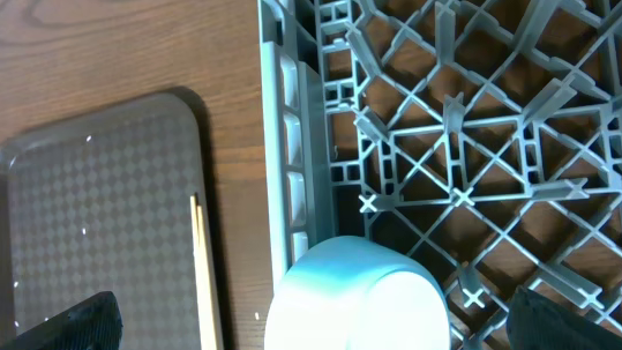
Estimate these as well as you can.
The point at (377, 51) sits 30.7 centimeters from the camera.
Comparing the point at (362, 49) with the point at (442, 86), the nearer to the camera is the point at (362, 49).
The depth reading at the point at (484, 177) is 26.9 centimeters.
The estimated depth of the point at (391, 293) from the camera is 20.2 centimeters.
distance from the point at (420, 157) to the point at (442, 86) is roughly 5.8 centimeters
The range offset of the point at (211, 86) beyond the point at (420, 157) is 7.9 centimeters.
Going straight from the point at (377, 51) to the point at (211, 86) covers 16.3 centimeters.
